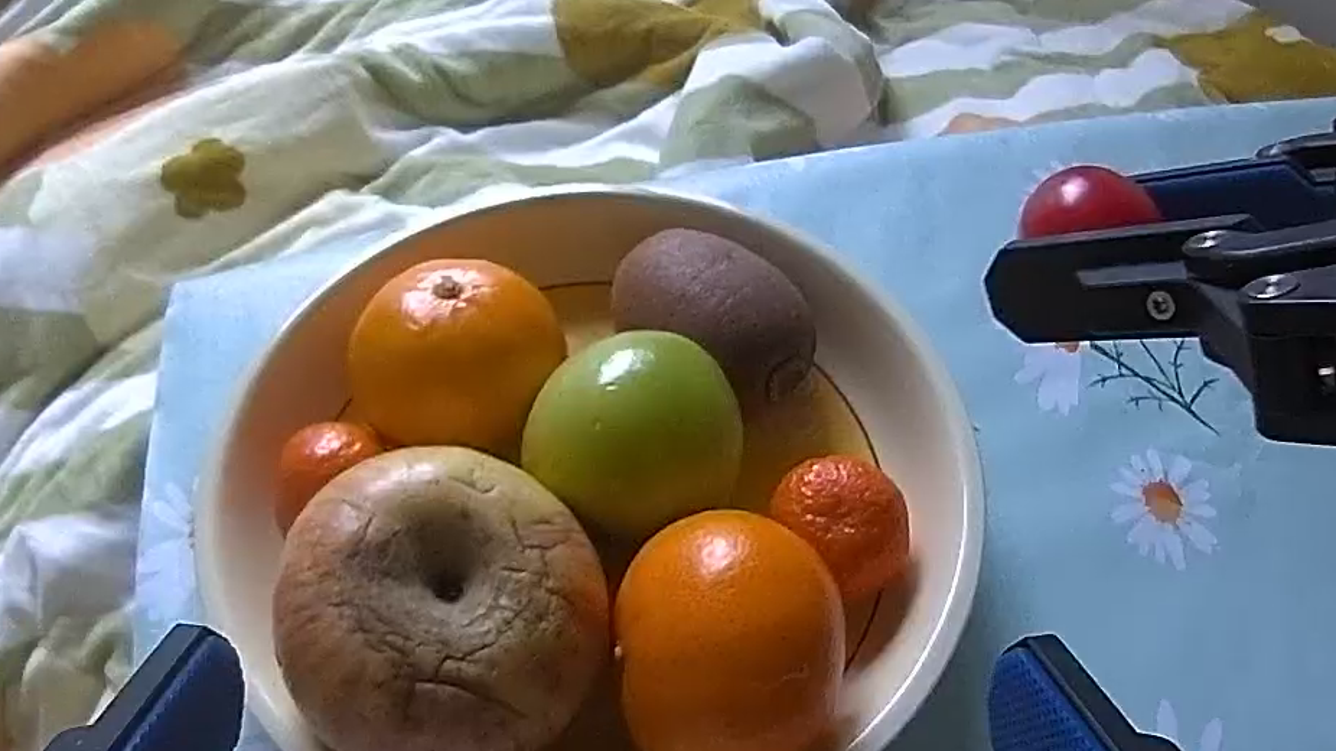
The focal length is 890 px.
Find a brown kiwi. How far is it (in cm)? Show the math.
Location: (710, 289)
Opposite edges: (628, 254), (813, 367)
Size in pixels = sqrt((813 - 628)^2 + (367 - 254)^2) = 217 px
Physical size: about 6.2 cm
Depth = focal length * physical size / size in pixels = 890 * 6.2 / 217 = 25.4 cm
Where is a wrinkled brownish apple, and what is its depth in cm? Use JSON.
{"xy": [437, 589], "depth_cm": 17.0}
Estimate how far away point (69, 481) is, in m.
0.442
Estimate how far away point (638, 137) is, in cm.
64.2
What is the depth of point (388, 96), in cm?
65.6
